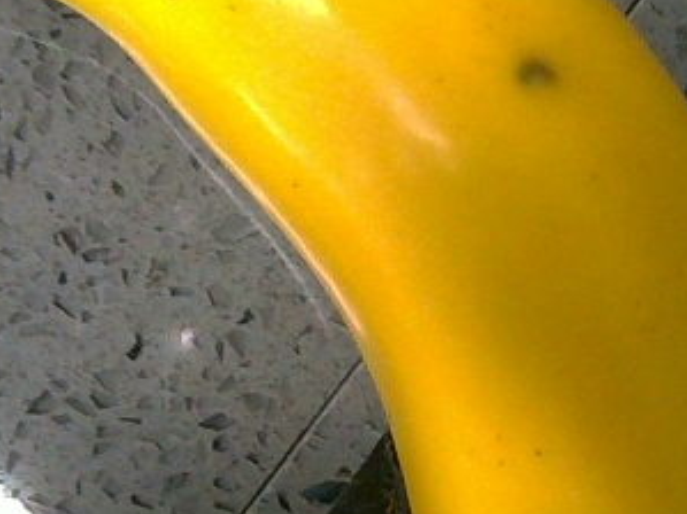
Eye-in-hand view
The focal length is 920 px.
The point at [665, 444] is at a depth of 0.067 meters.
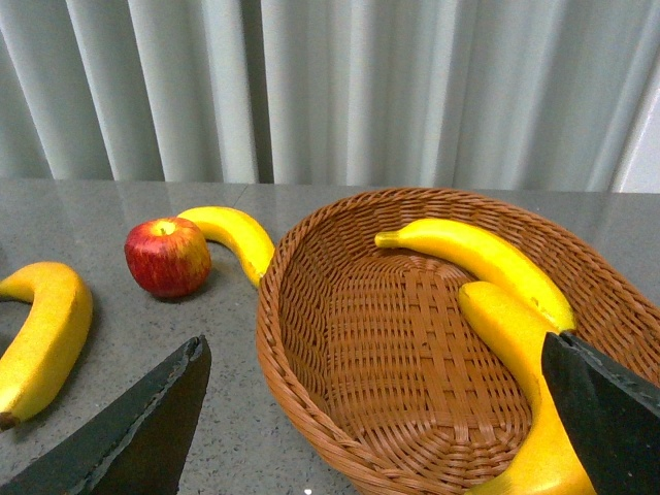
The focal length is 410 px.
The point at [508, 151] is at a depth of 0.614 meters.
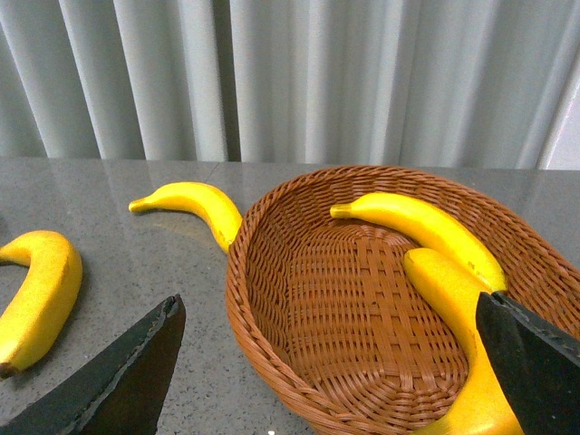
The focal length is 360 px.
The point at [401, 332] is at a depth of 0.281 meters.
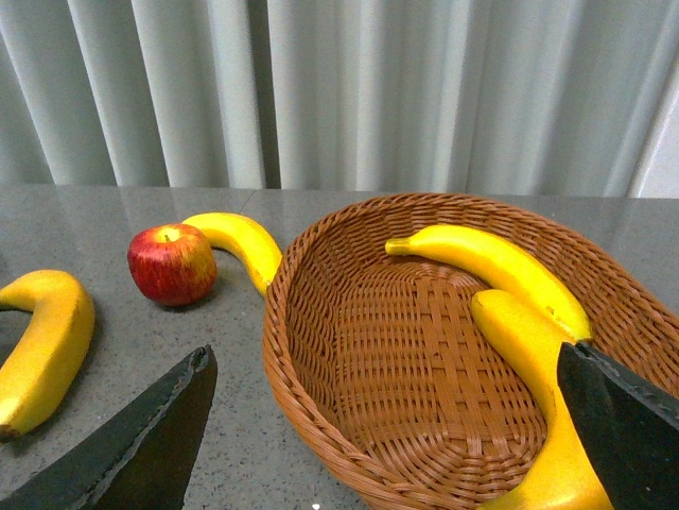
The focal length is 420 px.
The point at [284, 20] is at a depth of 0.523 meters.
